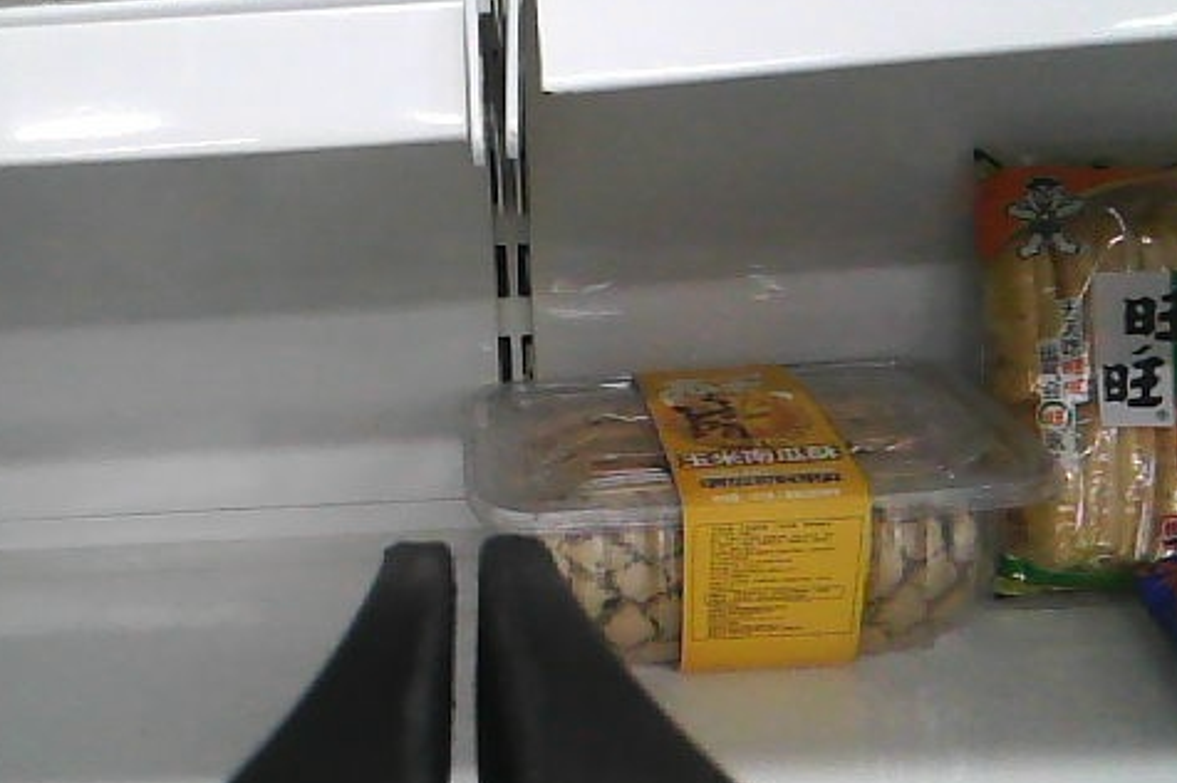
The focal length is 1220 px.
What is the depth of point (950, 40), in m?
0.233
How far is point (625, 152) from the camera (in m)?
0.602
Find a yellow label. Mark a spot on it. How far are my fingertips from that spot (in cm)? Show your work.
Where the fingertips would meet: pixel (457, 628), depth ~ 12.0 cm
Yellow label: pixel (774, 494), depth ~ 47.9 cm
Forward = object depth - fingertip depth = 47.9 - 12.0 = 35.9 cm
Right of the fingertips ~ 12.4 cm
Down from the fingertips ~ 3.7 cm
Distance = sqrt(forward**2 + right**2 + down**2) = sqrt(35.9**2 + 12.4**2 + 3.7**2) = 38.2 cm
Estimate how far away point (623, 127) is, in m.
0.599
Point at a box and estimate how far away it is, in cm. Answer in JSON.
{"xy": [566, 464], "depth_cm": 52.8}
